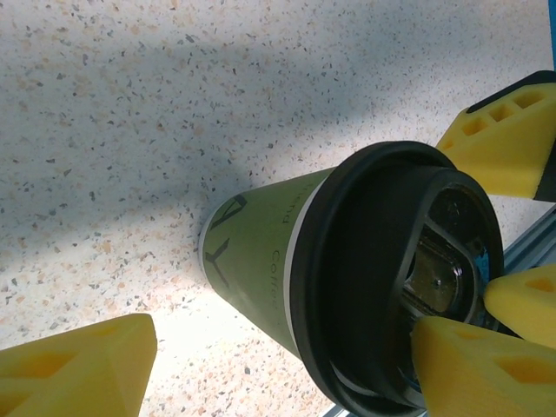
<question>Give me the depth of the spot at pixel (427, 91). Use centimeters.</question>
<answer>That's 31 cm.</answer>
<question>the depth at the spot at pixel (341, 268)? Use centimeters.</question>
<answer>9 cm or so.</answer>
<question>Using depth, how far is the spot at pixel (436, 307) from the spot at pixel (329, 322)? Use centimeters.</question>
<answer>Roughly 4 cm in a straight line.</answer>
